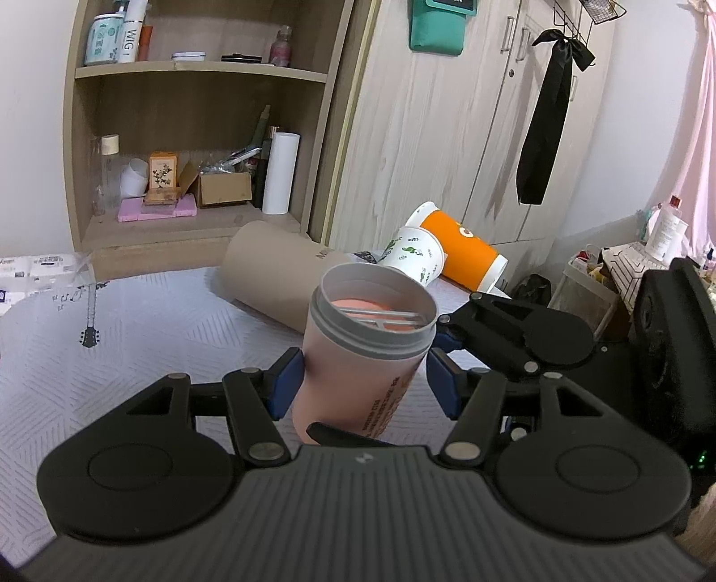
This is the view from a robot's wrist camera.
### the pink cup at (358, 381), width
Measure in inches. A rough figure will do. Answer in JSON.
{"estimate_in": 2}

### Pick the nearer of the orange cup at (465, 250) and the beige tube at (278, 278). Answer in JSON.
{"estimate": "beige tube"}

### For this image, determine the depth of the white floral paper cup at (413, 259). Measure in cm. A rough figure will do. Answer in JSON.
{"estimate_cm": 34}

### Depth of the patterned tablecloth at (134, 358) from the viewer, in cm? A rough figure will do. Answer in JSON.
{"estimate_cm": 21}

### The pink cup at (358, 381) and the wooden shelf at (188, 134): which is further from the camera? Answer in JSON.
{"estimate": "wooden shelf"}

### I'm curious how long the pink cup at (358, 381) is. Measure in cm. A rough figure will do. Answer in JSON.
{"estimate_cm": 9}

